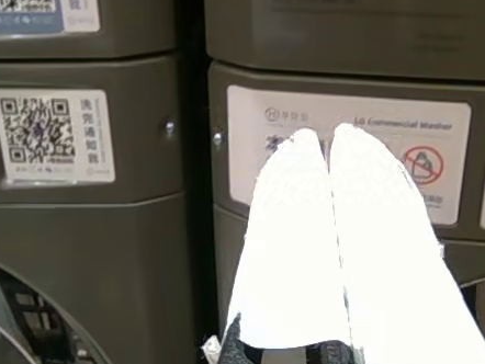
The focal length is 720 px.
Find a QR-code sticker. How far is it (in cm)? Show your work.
Pixel: (53, 122)
Opposite edges: (52, 90), (53, 183)
Span in the image = sqrt((53 - 52)**2 + (183 - 90)**2) = 93 px
Real span ~ 8.5 cm
Distance from the camera = focal length * real span / span in the image = 720 * 8.5 / 93 = 65.8 cm
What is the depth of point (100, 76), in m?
0.600
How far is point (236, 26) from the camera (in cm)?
55.8
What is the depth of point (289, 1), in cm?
53.1
